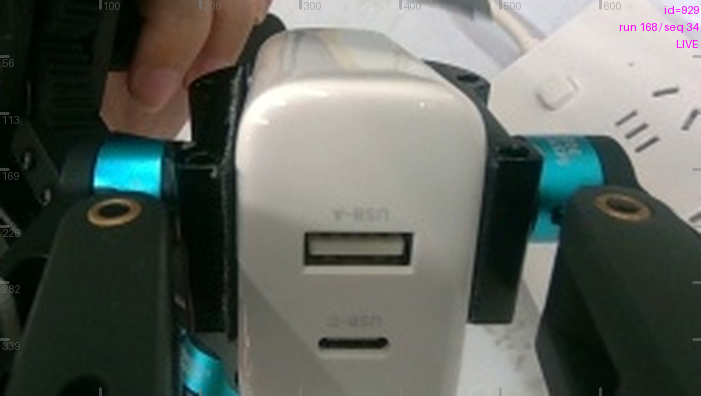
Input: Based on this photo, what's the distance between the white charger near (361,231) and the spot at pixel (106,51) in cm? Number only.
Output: 9.4
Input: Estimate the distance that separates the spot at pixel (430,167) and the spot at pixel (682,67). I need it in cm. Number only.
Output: 16.2
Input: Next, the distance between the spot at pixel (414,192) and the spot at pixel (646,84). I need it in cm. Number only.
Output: 16.2
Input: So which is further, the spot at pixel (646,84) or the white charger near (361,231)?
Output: spot at pixel (646,84)
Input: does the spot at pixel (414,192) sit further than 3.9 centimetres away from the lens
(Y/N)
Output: Y
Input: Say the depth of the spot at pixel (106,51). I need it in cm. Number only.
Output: 14.2
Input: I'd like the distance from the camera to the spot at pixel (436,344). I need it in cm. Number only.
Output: 9.2
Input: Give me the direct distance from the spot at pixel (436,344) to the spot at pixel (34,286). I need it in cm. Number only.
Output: 5.7
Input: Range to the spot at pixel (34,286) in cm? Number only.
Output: 7.6
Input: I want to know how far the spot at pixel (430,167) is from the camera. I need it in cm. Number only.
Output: 8.3
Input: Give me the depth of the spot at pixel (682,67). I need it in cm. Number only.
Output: 20.6
